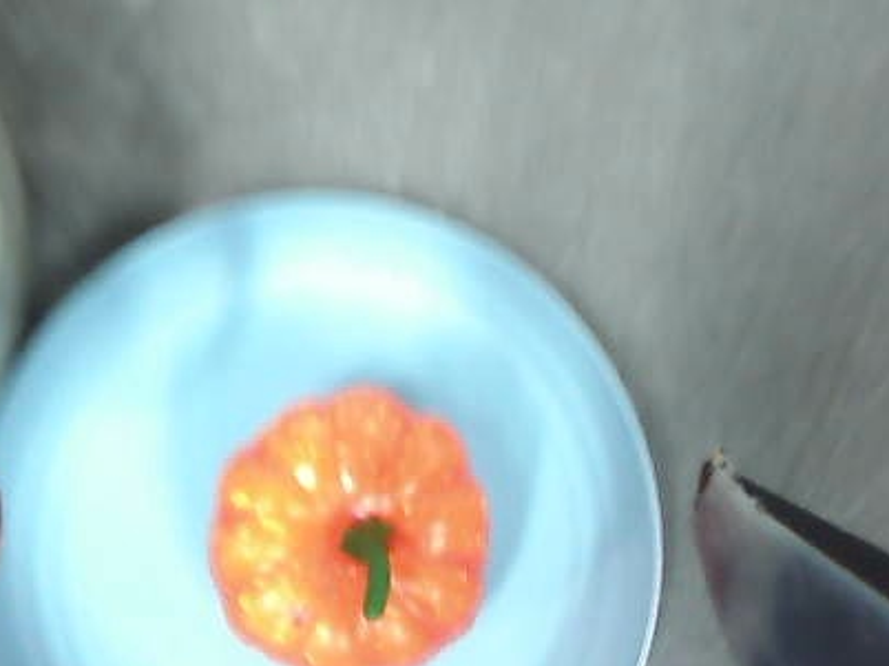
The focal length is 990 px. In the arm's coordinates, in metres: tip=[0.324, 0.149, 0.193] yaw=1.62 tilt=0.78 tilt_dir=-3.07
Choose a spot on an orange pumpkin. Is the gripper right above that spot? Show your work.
Orange pumpkin: at (350, 532)
Where the gripper would land: (353, 597)
Gap right in the image ≈ -0.001 m
Gap up in the image ≈ 0.016 m
Image right, in the arm's axes = (cos(yaw), sin(yaw)) = (cos(1.62), sin(1.62)) = (-0.049, 0.999)
Image up, in the arm's axes = (-sin(yaw), cos(yaw)) = (-0.999, -0.049)
Move = gap right × image right + gap up × image up = -0.001 × (-0.049, 0.999) + 0.016 × (-0.999, -0.049) = (-0.016, -0.002) m
New position = tip + move = (0.324, 0.149) + (-0.016, -0.002) = (0.308, 0.147) m
Length of the move = √((-0.016)² + (-0.002)²) = 0.016 m
Lined up (within 0.02 m)? 0.016 < 0.02, so yes
